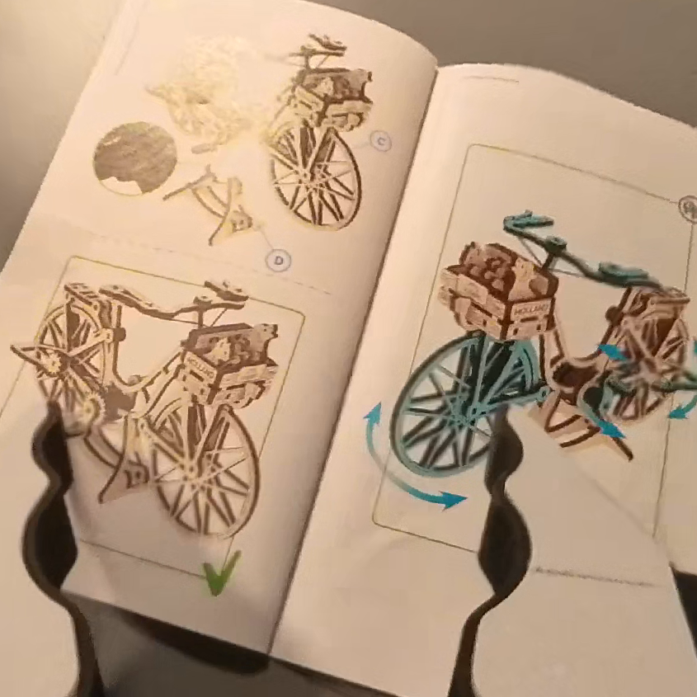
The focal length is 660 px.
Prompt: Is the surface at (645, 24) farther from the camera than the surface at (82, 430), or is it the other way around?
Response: The surface at (645, 24)

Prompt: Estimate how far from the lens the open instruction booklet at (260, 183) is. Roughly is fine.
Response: 178 millimetres

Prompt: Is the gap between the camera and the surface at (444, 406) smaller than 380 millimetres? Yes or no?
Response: Yes

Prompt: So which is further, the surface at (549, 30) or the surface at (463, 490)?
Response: The surface at (549, 30)

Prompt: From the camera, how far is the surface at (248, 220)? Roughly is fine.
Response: 172 millimetres

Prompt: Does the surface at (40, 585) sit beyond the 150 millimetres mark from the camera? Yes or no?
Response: No

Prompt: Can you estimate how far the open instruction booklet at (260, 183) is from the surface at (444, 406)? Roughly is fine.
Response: 74 millimetres

